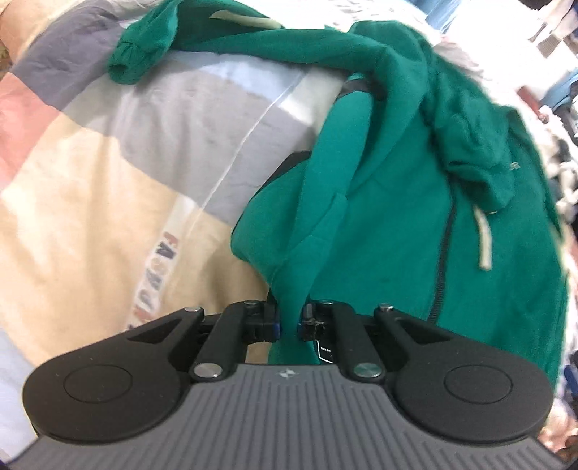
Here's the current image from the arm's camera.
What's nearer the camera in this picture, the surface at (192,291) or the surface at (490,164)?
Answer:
the surface at (192,291)
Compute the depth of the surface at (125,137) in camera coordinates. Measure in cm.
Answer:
24.9 centimeters
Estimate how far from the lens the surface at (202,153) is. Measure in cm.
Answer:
26.5 centimeters
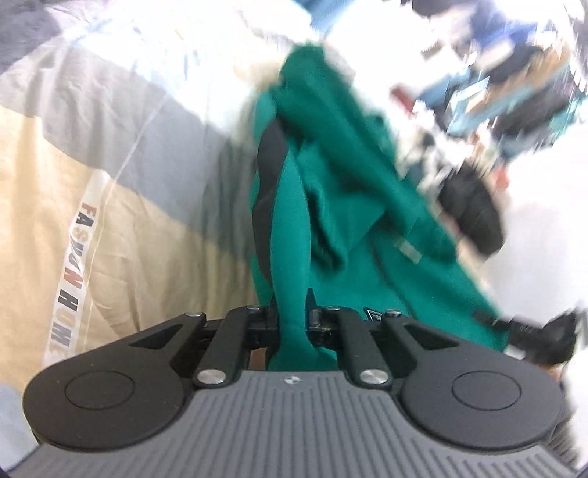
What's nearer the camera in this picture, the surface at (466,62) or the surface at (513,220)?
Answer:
the surface at (466,62)
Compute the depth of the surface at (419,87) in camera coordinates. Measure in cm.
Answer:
234.9 centimeters
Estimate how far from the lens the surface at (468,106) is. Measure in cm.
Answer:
150.3 centimeters
